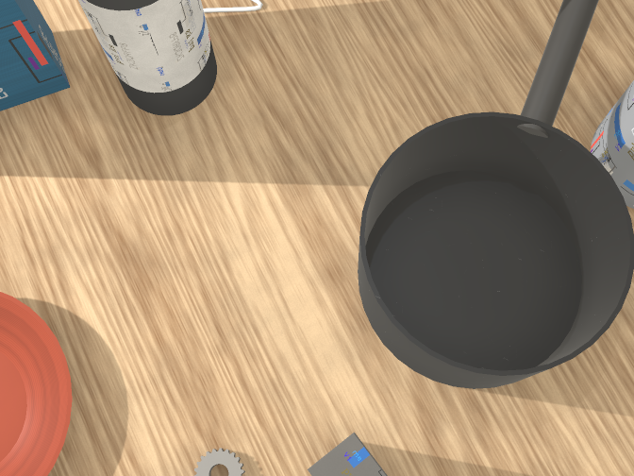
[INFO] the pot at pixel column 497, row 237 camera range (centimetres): 61.3
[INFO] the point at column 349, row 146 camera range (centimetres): 63.8
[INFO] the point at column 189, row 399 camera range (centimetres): 58.5
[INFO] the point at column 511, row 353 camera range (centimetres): 58.9
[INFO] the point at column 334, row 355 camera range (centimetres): 59.3
